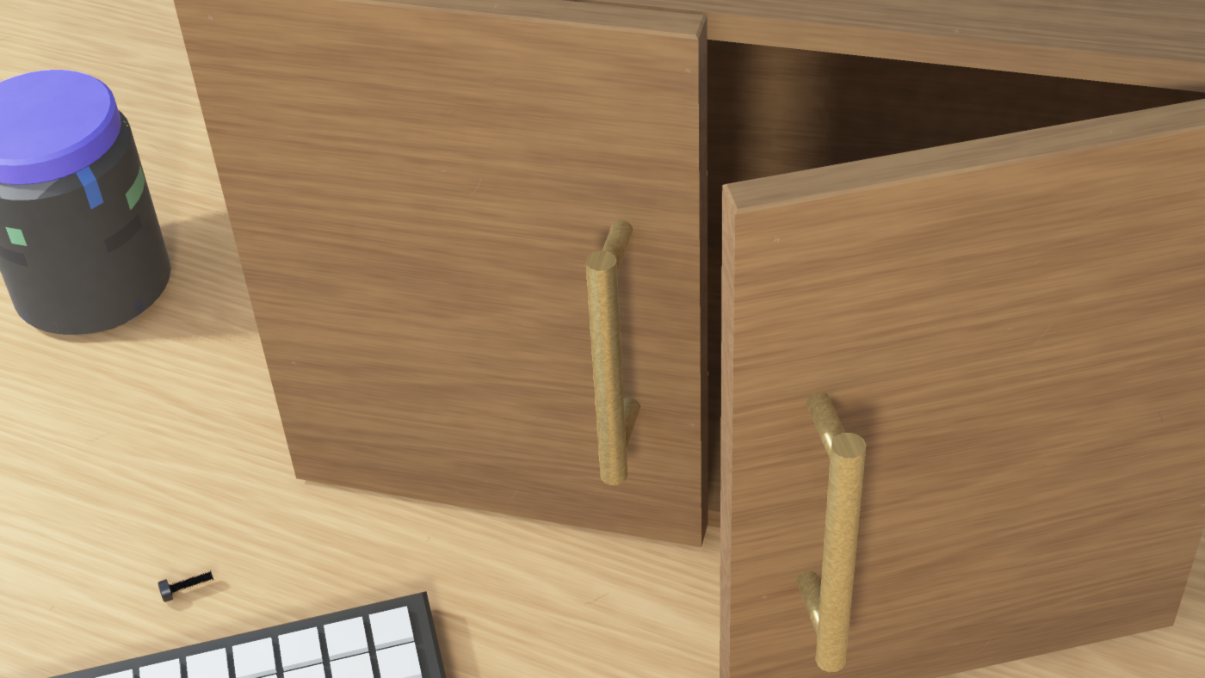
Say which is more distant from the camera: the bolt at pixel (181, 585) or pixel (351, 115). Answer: bolt at pixel (181, 585)
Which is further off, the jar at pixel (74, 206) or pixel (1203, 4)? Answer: jar at pixel (74, 206)
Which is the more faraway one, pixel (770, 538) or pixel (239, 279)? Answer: pixel (239, 279)
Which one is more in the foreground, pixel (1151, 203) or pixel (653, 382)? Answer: pixel (1151, 203)
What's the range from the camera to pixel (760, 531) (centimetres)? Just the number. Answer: 60.2
